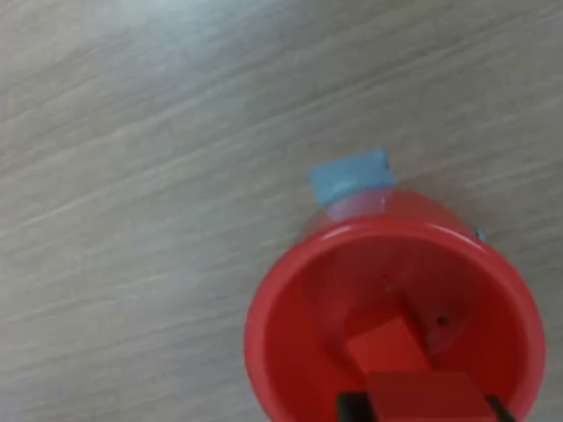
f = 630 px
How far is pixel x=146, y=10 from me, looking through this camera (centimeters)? 25.9 centimeters
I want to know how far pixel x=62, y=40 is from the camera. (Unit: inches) 10.5 inches
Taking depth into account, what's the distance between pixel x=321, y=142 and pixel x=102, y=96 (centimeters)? 9.5 centimeters
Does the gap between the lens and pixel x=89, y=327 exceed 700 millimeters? no
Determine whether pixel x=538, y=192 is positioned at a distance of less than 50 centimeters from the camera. yes
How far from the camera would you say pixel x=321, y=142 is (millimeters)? 265 millimeters
